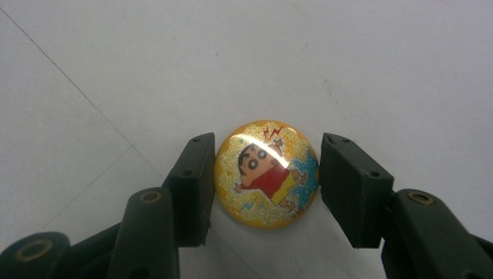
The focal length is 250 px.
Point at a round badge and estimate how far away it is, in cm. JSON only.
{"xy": [265, 167], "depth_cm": 8.6}
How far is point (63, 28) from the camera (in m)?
0.131
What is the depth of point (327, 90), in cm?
12.5
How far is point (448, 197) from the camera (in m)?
0.115
